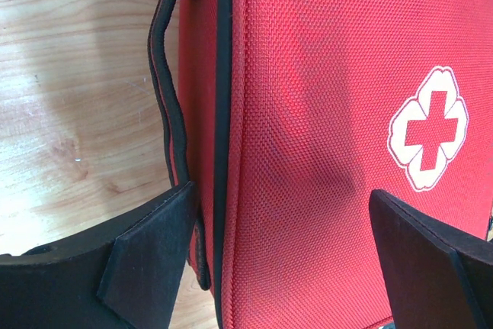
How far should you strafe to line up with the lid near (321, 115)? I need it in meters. right by 0.016 m
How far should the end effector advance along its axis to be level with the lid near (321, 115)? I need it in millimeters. 15 mm
